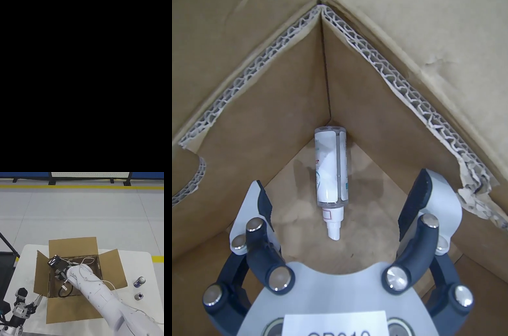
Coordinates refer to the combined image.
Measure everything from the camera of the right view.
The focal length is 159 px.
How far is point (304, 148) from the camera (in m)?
0.219
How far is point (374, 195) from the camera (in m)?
0.220
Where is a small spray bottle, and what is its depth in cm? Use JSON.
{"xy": [331, 168], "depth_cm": 17.6}
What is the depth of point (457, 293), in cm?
6.3
